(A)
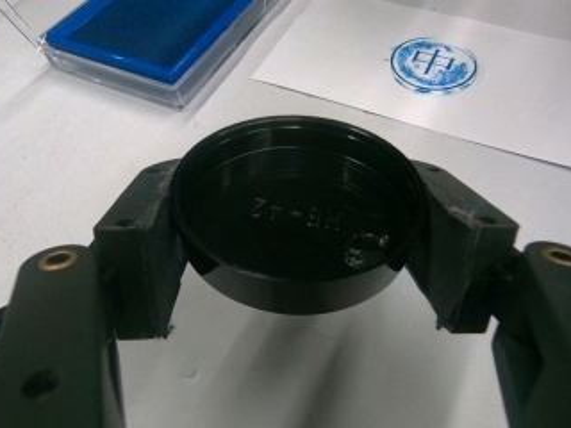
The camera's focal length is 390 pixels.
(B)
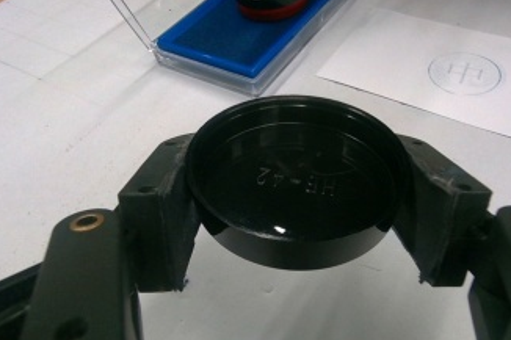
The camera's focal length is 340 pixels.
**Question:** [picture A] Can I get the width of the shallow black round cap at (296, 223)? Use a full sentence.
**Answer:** The width across the shallow black round cap at (296, 223) works out to 4.9 cm.

